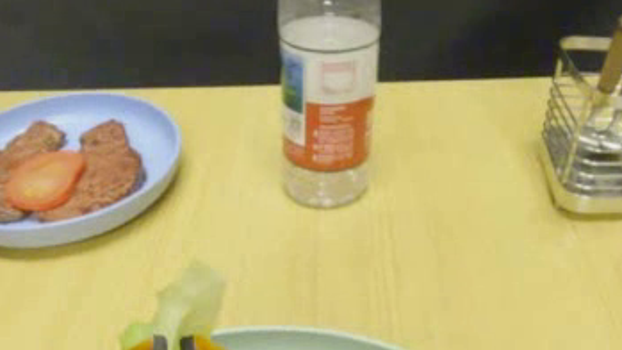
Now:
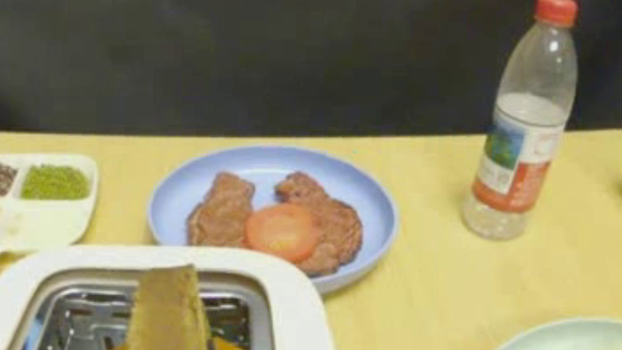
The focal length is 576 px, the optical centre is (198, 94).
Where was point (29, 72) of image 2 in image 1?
out of view
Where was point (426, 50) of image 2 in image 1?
out of view
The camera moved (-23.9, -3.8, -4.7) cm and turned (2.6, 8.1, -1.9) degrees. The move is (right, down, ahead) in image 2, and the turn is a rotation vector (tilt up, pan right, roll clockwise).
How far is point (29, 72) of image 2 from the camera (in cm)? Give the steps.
Same point in image 1: out of view, so can't triangulate
Depth ≈ 72.0 cm
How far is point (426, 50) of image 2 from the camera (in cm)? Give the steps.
Same point in image 1: out of view, so can't triangulate
Depth ≈ 73.0 cm
